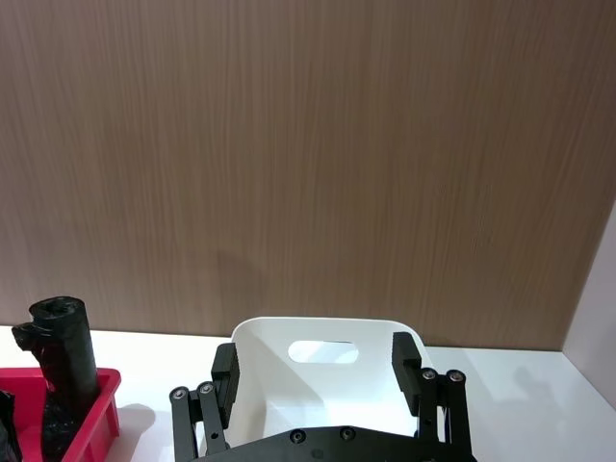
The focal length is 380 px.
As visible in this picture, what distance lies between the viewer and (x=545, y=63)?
40.8 cm

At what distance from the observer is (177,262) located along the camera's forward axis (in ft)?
1.720

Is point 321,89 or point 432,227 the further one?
point 432,227

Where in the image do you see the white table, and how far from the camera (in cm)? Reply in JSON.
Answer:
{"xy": [539, 404], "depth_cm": 46.3}

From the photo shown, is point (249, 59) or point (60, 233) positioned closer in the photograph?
point (249, 59)

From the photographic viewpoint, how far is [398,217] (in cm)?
48.4

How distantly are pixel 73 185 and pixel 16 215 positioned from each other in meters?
0.098

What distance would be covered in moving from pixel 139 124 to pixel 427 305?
0.447m

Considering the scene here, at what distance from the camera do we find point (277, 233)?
0.501 meters

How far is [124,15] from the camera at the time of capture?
1.348ft

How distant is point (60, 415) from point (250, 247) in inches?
10.58

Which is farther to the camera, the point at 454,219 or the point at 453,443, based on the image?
the point at 454,219

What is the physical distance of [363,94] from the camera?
430 millimetres

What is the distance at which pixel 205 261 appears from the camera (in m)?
0.522

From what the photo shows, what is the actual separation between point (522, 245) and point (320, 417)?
0.334m

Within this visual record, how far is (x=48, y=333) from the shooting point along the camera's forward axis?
321mm

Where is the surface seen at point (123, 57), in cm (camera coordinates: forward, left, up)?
(42.7, 20.8, 19.8)

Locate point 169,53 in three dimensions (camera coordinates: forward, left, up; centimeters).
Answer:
(42.3, 15.4, 20.1)
